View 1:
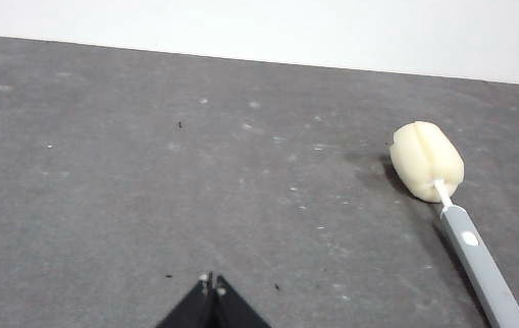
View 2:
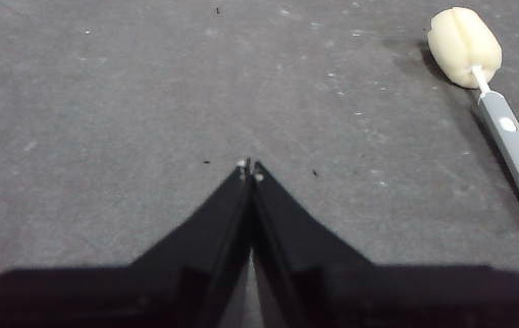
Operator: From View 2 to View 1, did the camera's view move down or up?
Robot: Up
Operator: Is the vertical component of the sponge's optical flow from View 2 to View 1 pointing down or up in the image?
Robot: Down
